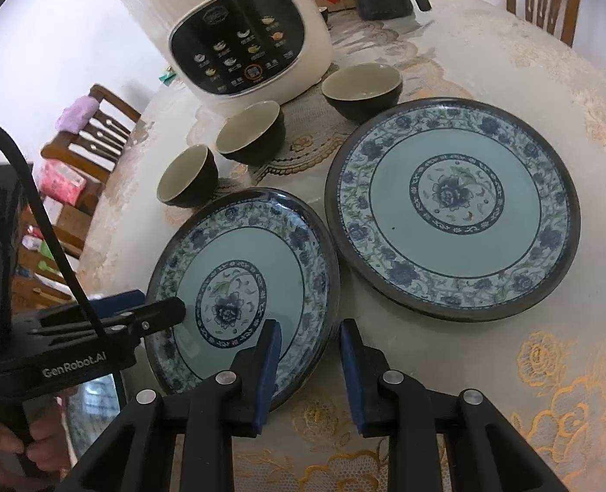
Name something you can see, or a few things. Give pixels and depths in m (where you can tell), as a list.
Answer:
- larger-looking plate (452, 209): 0.128 m
- bowls (187, 175)

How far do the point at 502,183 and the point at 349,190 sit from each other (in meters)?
0.094

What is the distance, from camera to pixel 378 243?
13.5 centimetres

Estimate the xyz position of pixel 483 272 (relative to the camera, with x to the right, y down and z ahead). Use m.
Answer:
(0.086, 0.012, 0.107)

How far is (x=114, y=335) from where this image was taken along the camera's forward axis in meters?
0.097

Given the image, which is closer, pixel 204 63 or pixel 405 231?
pixel 405 231

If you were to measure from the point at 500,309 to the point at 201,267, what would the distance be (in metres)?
0.182

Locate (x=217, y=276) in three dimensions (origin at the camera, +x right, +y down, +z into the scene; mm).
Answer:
(-57, 20, 172)

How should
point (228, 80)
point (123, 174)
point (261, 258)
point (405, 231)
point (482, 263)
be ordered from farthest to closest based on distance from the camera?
point (123, 174)
point (228, 80)
point (261, 258)
point (405, 231)
point (482, 263)

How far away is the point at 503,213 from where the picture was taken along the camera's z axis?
0.113 meters

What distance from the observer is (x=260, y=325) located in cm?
14.4

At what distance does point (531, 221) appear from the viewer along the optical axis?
0.103 metres

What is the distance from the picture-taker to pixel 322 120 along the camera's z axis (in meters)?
0.209

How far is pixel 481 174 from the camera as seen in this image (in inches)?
5.03

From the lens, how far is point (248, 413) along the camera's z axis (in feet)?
0.207

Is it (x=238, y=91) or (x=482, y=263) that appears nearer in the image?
(x=482, y=263)

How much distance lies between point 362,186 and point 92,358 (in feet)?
0.560

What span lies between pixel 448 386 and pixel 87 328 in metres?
0.174
